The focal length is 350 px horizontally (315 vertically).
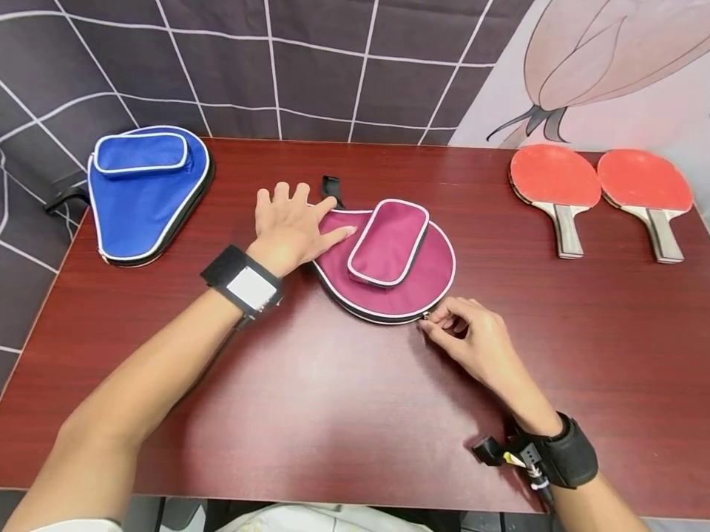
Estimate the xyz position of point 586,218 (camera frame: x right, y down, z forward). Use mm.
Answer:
(366, -84, 566)

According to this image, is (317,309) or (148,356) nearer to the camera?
(148,356)

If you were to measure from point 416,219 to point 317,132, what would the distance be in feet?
0.923

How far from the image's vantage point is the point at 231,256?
35.8 cm

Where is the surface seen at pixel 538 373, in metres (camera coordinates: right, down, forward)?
(0.234, 0.154, 0.454)

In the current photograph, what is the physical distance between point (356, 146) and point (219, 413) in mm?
521

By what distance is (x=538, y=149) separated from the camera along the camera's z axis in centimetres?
61.9

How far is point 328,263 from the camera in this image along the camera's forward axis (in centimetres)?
46.9

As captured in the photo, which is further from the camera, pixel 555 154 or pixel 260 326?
pixel 555 154

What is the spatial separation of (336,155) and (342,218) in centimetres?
18.2

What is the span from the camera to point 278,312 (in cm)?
46.3

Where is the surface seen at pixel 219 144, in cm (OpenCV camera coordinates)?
(-24.0, -23.9, 60.6)

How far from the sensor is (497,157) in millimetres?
628

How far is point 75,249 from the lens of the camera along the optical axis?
49.9cm

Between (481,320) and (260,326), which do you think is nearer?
(481,320)

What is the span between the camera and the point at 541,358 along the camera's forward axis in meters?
0.463

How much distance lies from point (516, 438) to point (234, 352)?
355 millimetres

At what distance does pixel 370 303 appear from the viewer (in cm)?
45.3

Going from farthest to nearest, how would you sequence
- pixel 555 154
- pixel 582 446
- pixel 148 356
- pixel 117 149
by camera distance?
pixel 555 154 > pixel 117 149 > pixel 582 446 > pixel 148 356

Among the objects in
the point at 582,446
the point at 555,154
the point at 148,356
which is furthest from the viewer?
the point at 555,154

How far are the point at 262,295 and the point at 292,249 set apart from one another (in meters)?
0.068

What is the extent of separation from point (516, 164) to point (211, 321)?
0.555 meters

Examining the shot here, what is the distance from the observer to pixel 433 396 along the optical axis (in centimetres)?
44.0
